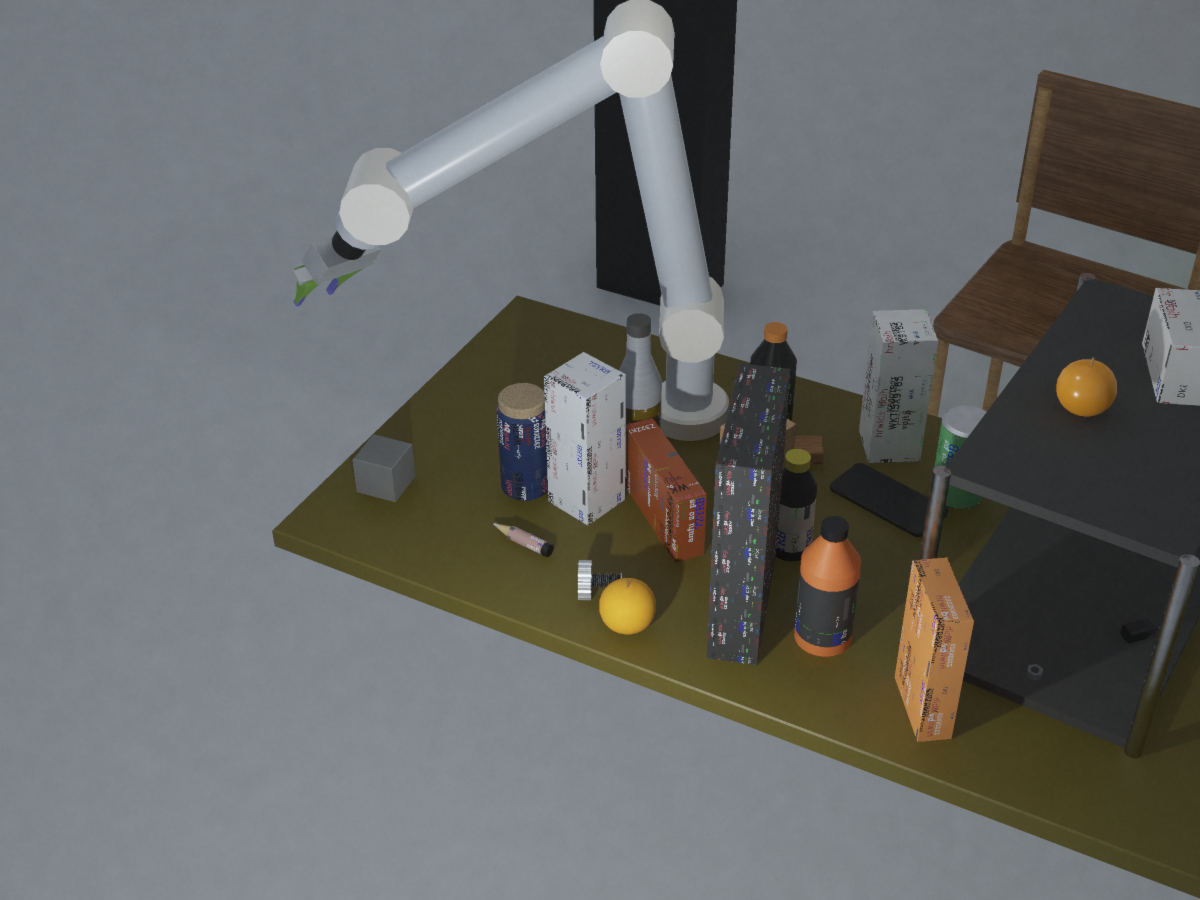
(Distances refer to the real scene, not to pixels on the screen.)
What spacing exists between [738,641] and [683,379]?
438 millimetres

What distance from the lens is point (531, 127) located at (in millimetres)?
1866

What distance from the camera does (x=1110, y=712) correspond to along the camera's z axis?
175.0cm

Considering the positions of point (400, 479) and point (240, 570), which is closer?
point (400, 479)

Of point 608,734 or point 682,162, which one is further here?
point 608,734

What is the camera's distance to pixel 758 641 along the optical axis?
180.4 cm

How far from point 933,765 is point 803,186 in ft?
10.107

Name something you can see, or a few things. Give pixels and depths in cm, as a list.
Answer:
- marker (526, 539): 197.8 cm
- block (384, 468): 202.9 cm

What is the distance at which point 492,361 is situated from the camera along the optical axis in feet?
7.564

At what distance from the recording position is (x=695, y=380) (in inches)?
83.30

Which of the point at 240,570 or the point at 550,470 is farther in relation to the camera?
the point at 240,570

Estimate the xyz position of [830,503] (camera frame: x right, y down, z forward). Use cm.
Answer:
(29.6, 6.9, 205.2)

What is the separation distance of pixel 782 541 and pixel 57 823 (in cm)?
156.0

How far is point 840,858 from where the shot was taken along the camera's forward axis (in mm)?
2744

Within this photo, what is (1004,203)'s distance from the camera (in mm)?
4497

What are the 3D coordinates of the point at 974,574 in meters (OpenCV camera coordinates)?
(0.451, 0.150, 1.925)

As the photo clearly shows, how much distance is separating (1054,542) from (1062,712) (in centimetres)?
28.4

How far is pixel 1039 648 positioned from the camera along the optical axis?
1.827m
